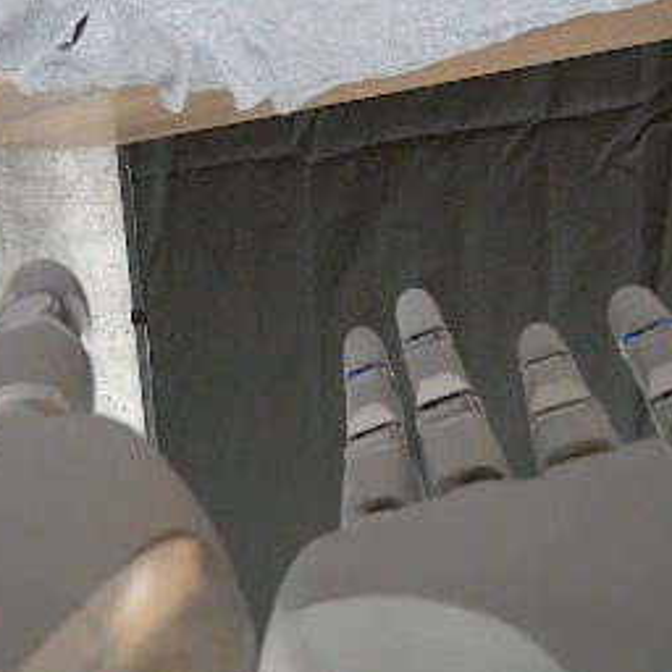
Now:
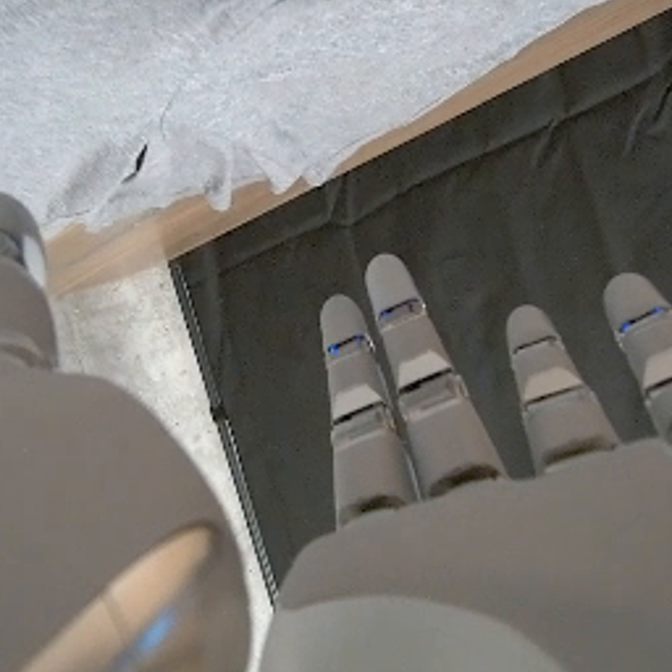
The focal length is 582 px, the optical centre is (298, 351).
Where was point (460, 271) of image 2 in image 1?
[408, 244]
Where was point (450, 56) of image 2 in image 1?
[444, 18]
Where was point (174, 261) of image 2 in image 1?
[123, 147]
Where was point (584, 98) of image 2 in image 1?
[569, 104]
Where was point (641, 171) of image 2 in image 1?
[603, 196]
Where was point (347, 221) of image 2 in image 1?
[309, 160]
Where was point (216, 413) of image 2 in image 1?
[137, 317]
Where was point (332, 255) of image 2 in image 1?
[287, 189]
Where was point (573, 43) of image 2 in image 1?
[573, 43]
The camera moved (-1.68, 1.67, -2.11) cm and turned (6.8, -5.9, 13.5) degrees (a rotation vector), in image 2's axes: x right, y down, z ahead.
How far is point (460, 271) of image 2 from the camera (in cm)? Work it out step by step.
Match in image 1: (408, 244)
Lens distortion: small, but non-square pixels can throw off triangulation
Estimated depth: about 67.9 cm
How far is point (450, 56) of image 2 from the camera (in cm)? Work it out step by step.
Match in image 1: (444, 18)
Lens distortion: small, but non-square pixels can throw off triangulation
Estimated depth: about 39.5 cm
